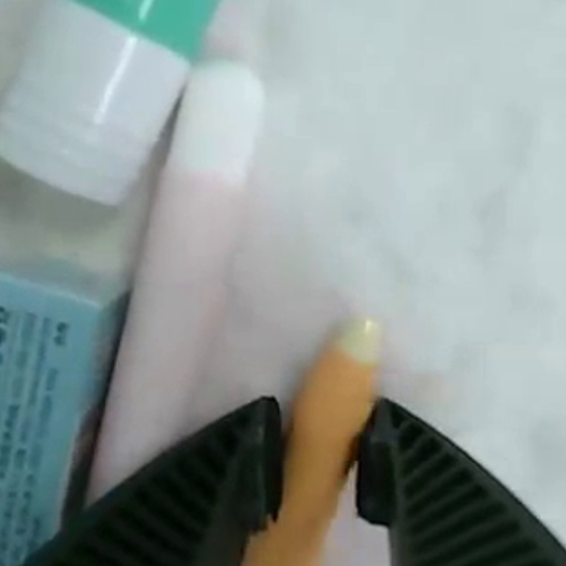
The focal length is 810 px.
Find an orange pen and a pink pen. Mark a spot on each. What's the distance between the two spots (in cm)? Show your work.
Orange pen: pixel (341, 381), depth: about 13.5 cm
Pink pen: pixel (182, 280), depth: about 13.3 cm
Difference across the image: about 3.1 cm
Depth difference = 13.5 - 13.3 = 0.2 cm
Total distance = sqrt(difference across the image^2 + depth difference^2) = sqrt(3.1^2 + 0.2^2) = 3.1 cm
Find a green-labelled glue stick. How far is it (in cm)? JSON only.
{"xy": [136, 9], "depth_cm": 11.8}
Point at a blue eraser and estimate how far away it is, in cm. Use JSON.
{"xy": [20, 423], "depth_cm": 13.0}
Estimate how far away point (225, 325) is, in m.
0.148
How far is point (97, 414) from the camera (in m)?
0.140
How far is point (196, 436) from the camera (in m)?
0.122
